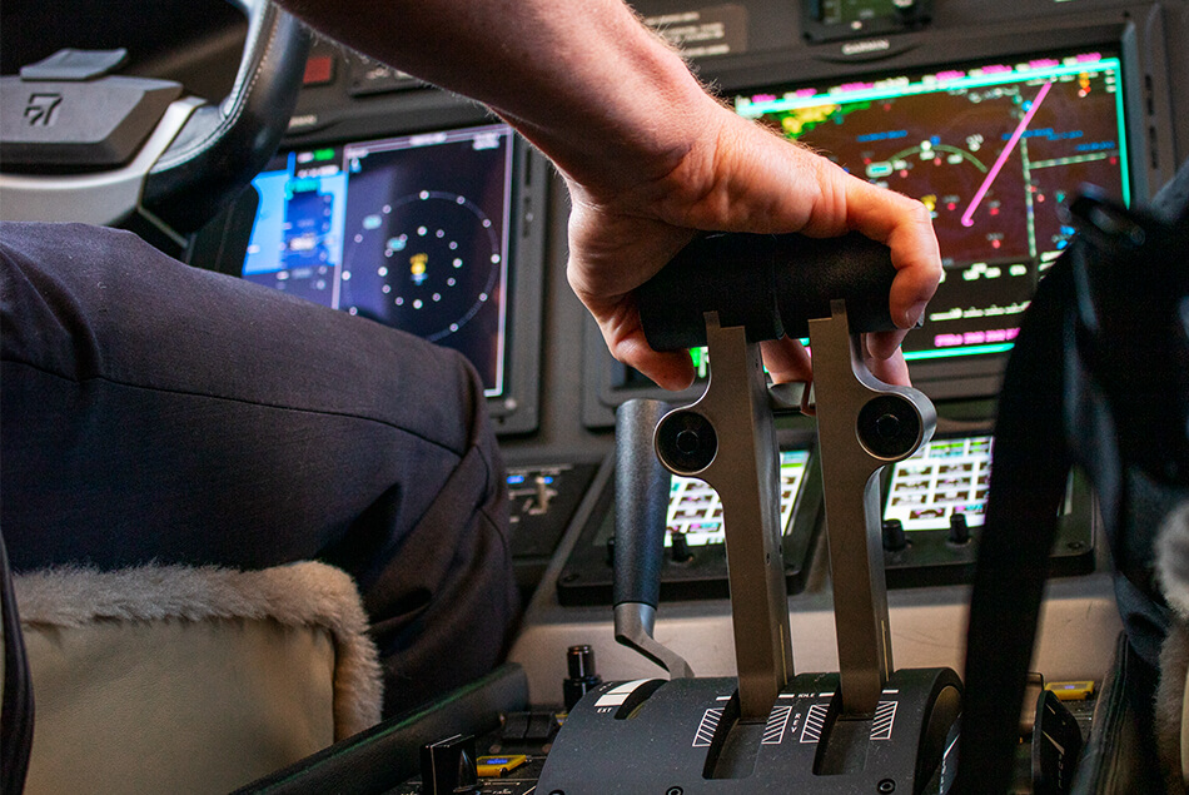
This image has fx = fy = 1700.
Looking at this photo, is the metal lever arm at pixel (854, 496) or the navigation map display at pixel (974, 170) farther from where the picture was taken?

navigation map display

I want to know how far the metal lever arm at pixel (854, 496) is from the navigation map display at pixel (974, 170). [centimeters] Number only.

56.5

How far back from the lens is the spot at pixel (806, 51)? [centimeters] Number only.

120.4

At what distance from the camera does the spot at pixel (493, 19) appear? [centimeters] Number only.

55.5

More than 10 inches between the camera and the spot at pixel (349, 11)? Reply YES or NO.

YES

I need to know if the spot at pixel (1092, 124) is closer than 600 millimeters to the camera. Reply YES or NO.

NO

